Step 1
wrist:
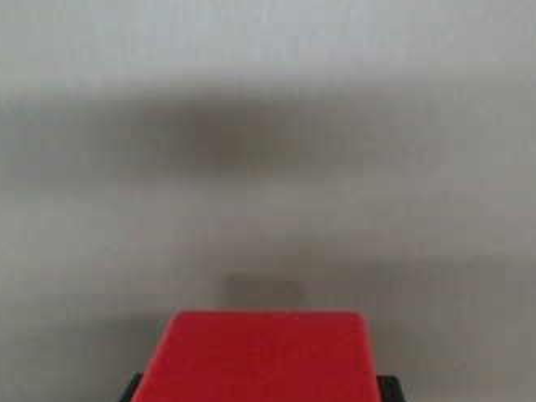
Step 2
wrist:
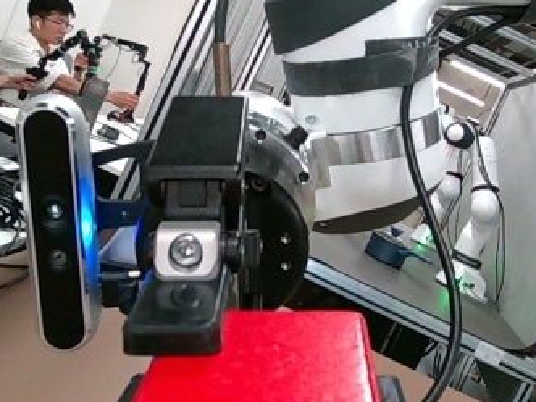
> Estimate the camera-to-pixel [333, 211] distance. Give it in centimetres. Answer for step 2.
45.4 centimetres
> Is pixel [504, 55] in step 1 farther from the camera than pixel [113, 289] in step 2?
No
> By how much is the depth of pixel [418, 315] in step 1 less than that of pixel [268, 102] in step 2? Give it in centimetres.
21.6 centimetres
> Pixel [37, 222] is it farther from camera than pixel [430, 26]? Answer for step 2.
No
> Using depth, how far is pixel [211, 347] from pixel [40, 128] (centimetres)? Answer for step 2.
11.4 centimetres
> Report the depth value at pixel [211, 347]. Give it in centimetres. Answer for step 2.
14.5 centimetres
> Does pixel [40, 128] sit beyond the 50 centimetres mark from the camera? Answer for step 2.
No
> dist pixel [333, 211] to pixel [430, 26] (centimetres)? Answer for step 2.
15.3 centimetres
